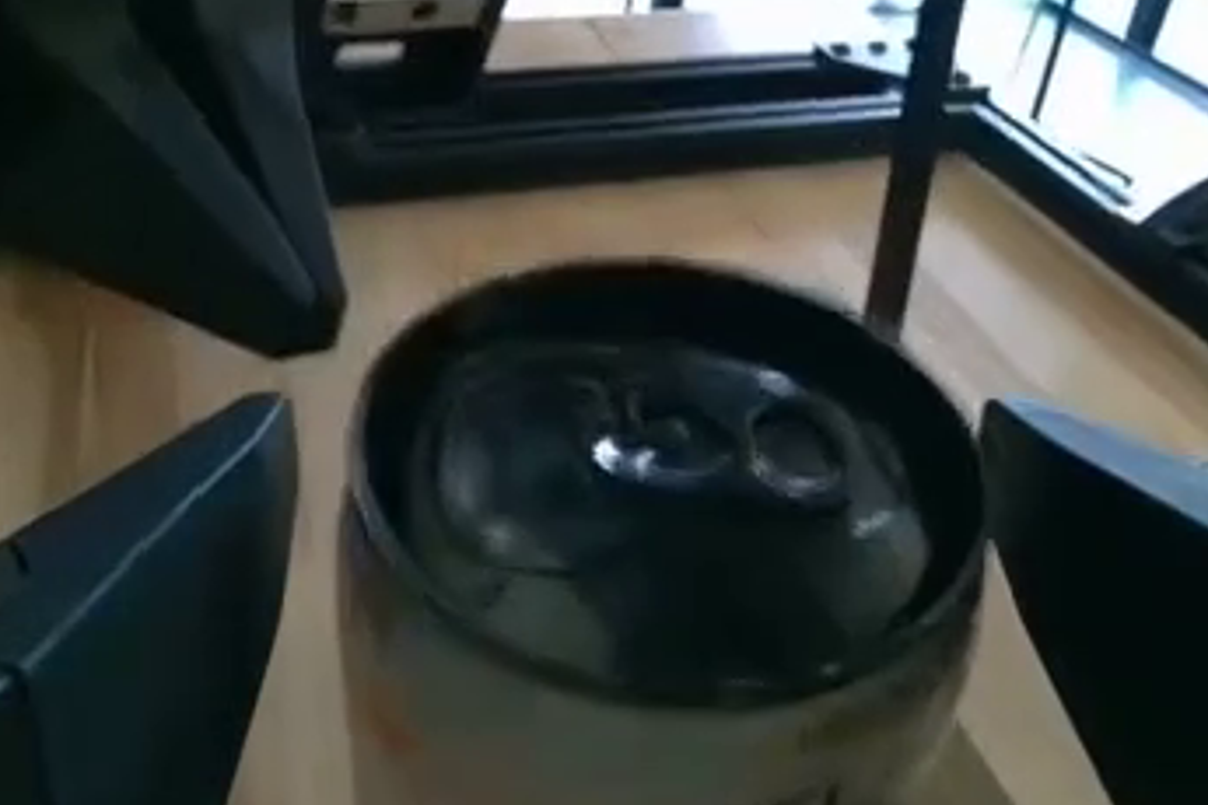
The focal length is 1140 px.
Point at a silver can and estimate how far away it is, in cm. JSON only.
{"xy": [663, 519], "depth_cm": 9.9}
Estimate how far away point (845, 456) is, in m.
0.106
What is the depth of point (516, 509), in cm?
10.1
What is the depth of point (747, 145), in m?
0.477
